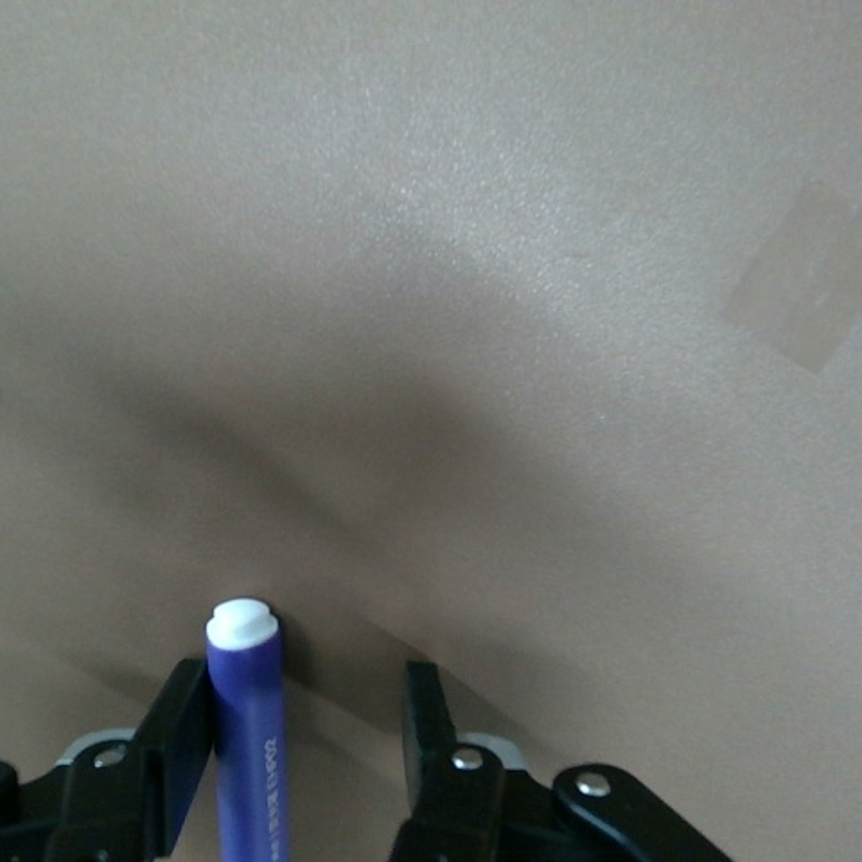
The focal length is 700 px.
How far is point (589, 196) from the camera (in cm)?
12.8
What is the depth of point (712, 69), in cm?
12.2
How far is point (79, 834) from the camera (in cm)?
8.9
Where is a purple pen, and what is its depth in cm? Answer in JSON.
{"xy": [248, 721], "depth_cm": 14.3}
